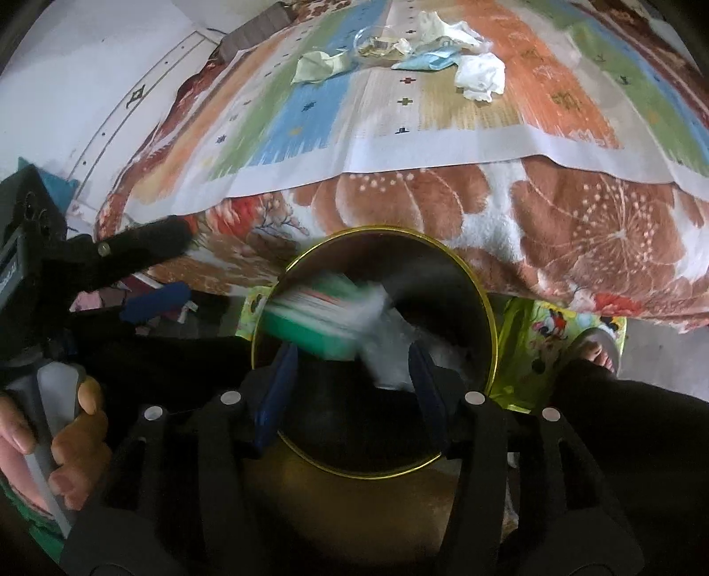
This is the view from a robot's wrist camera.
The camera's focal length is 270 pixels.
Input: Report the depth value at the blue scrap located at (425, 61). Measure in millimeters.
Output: 249 mm
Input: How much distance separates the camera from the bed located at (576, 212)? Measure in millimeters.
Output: 168 mm
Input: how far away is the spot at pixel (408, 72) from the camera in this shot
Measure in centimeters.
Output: 27.4 cm
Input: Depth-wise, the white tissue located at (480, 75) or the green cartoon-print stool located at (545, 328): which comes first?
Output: The white tissue
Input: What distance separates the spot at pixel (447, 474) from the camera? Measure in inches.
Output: 9.3 in
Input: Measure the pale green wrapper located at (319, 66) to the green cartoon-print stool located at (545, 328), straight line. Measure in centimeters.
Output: 55.9 cm
